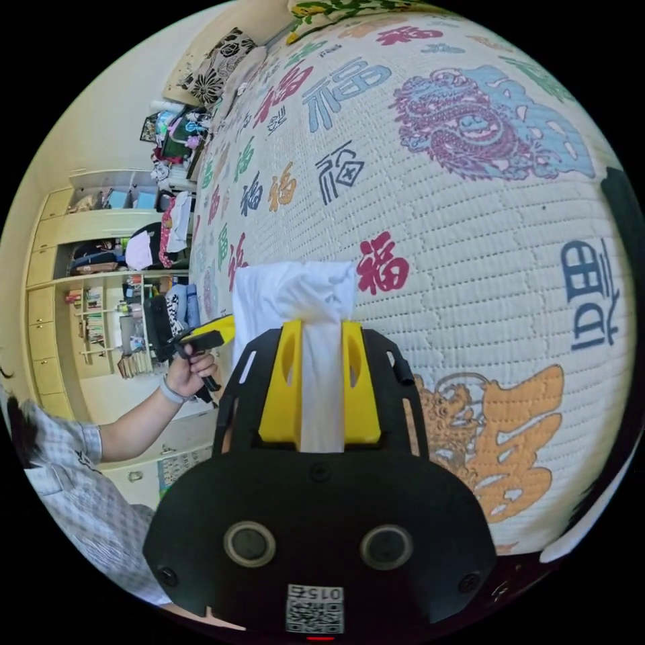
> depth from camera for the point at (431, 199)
Approximately 9 centimetres
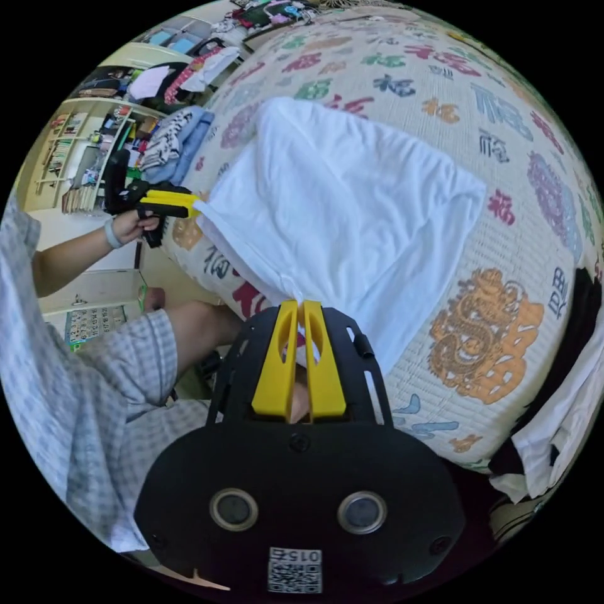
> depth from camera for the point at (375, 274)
Approximately 18 centimetres
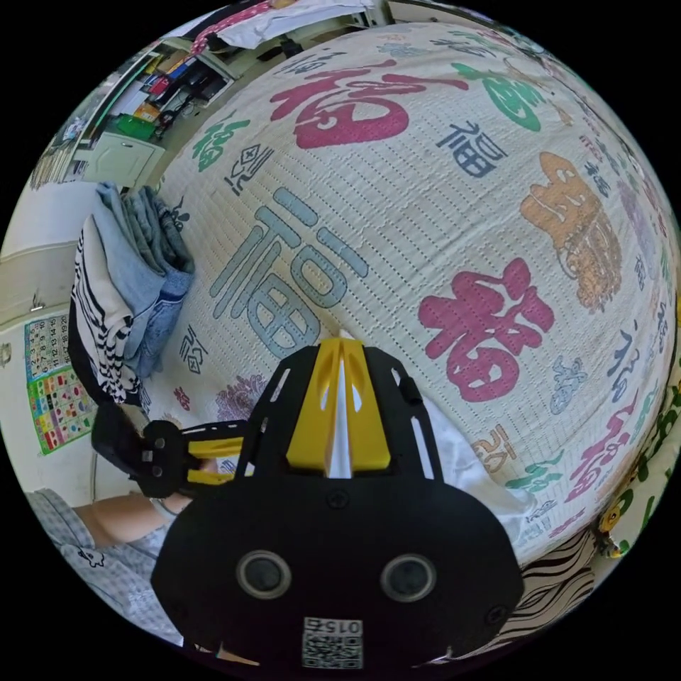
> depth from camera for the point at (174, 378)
Approximately 26 centimetres
